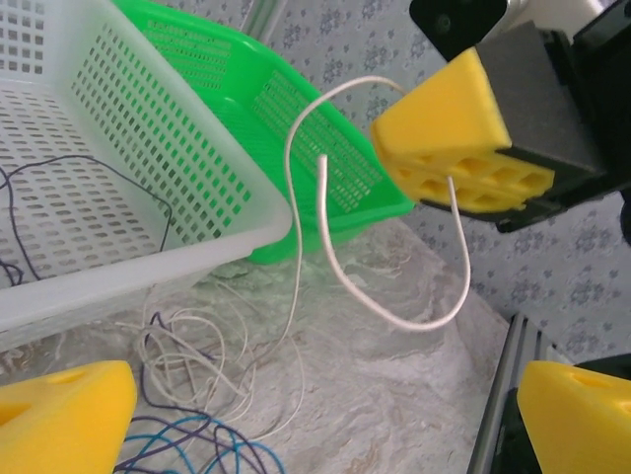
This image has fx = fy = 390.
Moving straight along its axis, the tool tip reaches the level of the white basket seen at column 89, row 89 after 33.5 cm.
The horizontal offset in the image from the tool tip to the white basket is 23.5 cm to the left.
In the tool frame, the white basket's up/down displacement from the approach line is 4.0 cm up.
